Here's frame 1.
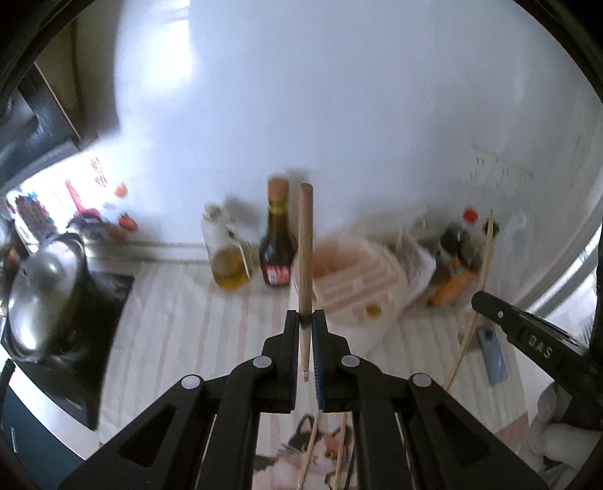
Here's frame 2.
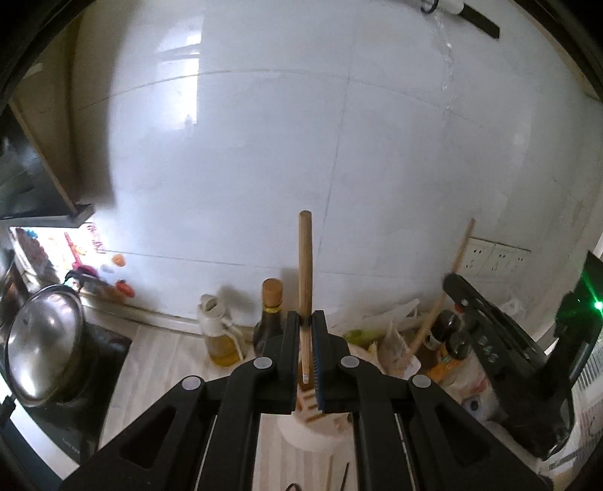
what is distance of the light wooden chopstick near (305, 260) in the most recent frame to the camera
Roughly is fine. 131 mm
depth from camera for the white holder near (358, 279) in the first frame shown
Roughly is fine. 265 mm
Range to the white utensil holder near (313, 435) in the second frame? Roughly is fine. 219 mm
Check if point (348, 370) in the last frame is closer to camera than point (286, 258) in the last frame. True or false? True
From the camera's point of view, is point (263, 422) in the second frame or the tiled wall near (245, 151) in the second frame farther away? Point (263, 422) in the second frame
